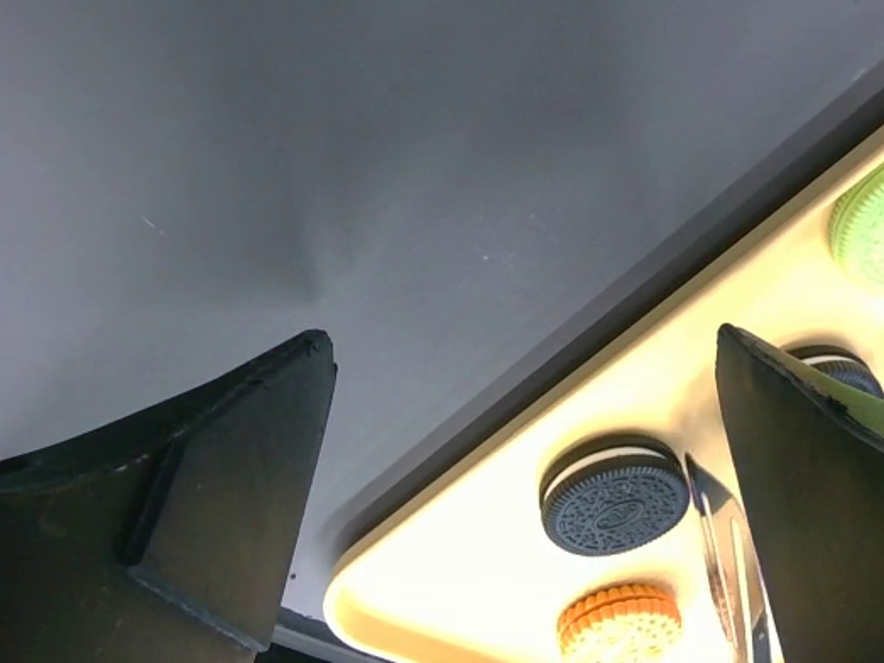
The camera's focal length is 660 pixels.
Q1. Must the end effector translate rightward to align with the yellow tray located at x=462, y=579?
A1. No.

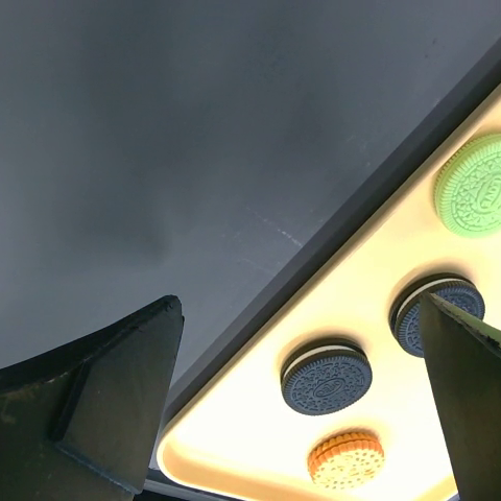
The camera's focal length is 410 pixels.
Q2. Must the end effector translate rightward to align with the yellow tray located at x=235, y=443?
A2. No.

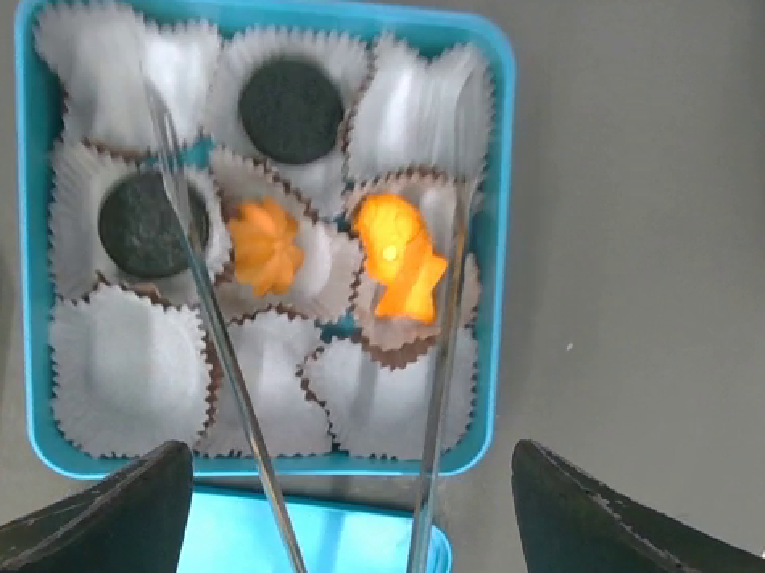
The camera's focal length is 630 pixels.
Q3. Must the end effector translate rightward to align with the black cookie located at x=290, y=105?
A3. No.

